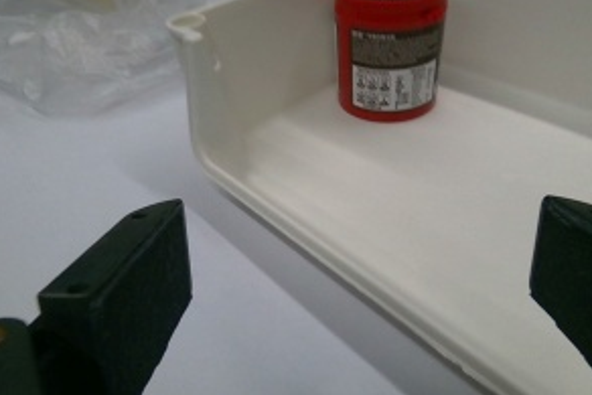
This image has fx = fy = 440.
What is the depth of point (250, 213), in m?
0.227
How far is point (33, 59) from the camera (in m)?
0.320
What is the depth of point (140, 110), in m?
0.310
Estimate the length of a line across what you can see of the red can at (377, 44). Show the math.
True size ≈ 6.0 cm
Opposite edges: (337, 44), (440, 44)
Size in pixels = 440 − 337 = 103 px
